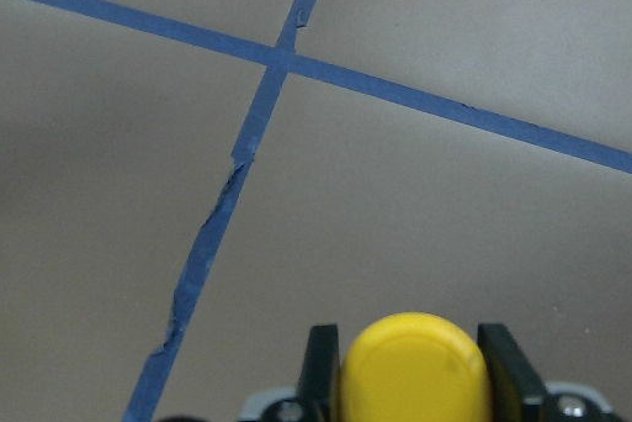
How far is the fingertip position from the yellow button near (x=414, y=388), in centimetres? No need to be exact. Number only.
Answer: 2
